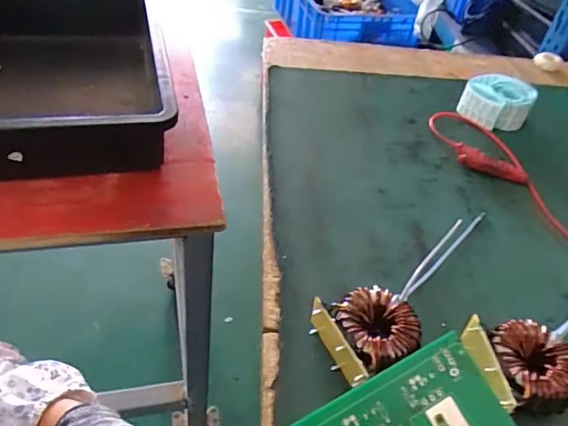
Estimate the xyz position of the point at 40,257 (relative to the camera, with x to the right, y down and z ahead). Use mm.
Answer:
(-596, 110, 1163)

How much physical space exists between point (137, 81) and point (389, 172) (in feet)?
1.195

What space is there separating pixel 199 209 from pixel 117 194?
3.37 inches

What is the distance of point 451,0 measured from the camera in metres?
1.542

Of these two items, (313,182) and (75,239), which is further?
(313,182)

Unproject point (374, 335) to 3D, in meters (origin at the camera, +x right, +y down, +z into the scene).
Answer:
(0.070, 0.096, 0.378)

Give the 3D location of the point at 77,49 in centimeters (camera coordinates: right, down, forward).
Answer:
(-30.4, -24.0, 70.1)

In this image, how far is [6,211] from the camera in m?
0.477

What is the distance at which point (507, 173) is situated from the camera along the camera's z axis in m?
0.595

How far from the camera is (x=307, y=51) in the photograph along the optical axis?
0.800 meters

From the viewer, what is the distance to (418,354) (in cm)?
29.0

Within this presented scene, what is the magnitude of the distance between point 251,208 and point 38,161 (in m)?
1.213

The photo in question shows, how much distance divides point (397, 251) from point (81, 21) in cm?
56.8

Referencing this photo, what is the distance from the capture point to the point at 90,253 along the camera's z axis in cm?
119.1

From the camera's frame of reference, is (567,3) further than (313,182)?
Yes

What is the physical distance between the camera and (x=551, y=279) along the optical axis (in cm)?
49.8

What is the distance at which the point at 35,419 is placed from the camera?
28.7 cm

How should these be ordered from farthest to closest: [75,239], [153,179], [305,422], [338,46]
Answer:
[338,46], [153,179], [75,239], [305,422]

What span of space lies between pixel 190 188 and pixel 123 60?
28.8 centimetres

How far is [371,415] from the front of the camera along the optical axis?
0.271 metres

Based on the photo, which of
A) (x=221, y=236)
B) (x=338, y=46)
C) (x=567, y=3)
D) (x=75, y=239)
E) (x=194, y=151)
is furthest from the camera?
(x=221, y=236)

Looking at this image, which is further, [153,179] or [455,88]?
[455,88]

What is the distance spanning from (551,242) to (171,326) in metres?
0.927
